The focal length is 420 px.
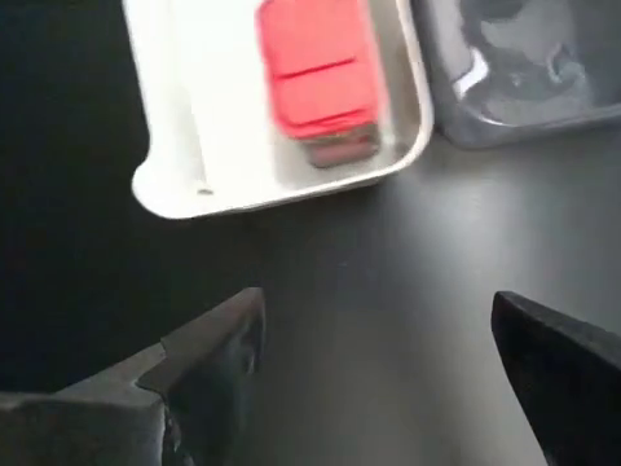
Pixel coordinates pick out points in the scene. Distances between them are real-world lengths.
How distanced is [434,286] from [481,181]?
0.231 ft

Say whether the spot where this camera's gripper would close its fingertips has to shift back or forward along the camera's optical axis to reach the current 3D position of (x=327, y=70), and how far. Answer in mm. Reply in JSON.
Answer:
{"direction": "forward", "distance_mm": 72}

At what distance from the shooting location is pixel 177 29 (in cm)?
26.6

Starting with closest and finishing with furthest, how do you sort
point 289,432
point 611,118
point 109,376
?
point 109,376 < point 611,118 < point 289,432

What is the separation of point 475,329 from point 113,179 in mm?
255

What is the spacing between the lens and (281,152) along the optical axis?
269mm

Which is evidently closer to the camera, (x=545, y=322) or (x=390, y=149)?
(x=545, y=322)

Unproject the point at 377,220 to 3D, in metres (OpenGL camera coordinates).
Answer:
(0.042, 0.008, -0.262)

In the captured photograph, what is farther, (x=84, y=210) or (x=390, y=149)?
(x=84, y=210)

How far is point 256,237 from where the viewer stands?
276mm

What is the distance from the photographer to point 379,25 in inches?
10.06

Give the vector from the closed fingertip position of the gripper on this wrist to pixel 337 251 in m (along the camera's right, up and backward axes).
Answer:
(-0.002, 0.008, -0.159)

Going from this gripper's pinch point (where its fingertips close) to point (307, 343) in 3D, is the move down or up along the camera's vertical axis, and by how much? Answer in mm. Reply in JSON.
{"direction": "down", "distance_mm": 51}

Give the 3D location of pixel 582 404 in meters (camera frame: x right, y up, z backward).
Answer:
(0.048, -0.030, -0.070)

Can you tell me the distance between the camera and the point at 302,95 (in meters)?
0.18

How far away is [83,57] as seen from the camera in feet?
0.98

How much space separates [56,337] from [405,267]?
9.46 inches

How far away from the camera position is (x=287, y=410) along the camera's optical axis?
0.891 feet

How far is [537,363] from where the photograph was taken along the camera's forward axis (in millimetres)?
83

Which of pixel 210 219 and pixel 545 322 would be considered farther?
pixel 210 219

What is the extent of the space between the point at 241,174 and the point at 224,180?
0.01 m

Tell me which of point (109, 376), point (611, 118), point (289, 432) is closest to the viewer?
point (109, 376)

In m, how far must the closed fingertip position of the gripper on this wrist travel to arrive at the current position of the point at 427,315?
0.16

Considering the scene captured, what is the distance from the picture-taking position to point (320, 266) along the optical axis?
0.27 m

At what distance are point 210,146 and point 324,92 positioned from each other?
117 millimetres

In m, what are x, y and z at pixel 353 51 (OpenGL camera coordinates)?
(0.019, 0.077, -0.178)

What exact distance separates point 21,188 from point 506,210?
0.32 m
